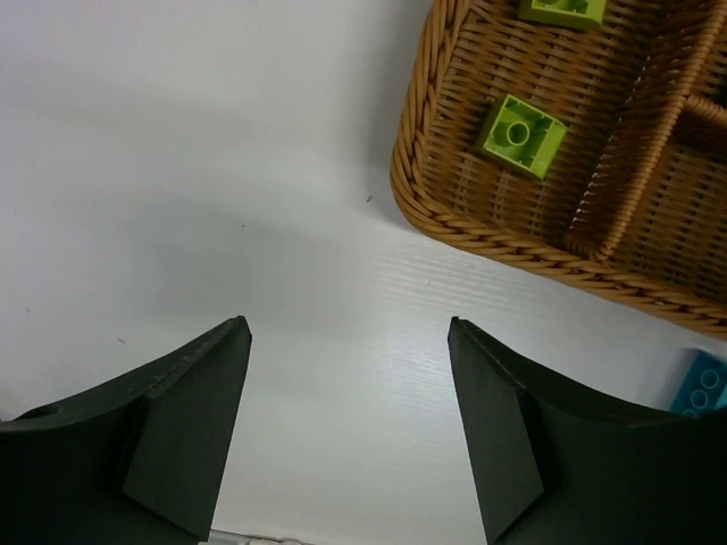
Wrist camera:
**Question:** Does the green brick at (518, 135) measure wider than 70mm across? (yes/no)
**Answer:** No

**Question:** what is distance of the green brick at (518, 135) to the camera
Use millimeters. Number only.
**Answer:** 252

